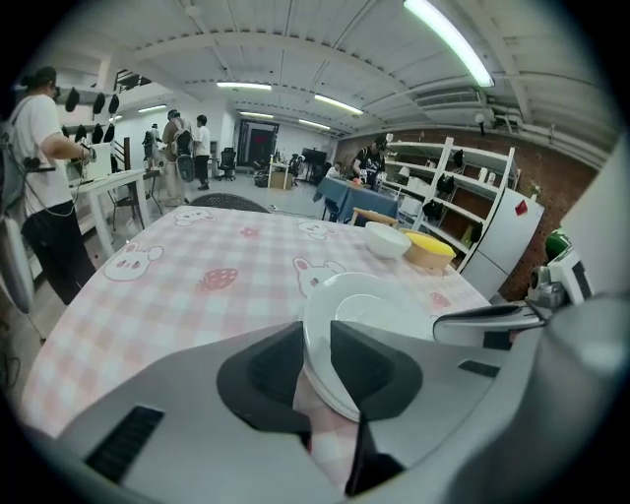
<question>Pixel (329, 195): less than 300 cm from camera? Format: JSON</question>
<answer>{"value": true}</answer>
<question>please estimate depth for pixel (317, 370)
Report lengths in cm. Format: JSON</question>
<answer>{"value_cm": 9.1}</answer>
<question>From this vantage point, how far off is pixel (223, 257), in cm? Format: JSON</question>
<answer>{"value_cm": 18.4}</answer>
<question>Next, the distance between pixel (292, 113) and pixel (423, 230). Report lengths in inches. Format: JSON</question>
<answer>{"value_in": 234.2}</answer>
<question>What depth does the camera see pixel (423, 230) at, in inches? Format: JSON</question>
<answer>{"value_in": 100.7}</answer>
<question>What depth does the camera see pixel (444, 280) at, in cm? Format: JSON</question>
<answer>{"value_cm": 27.5}</answer>
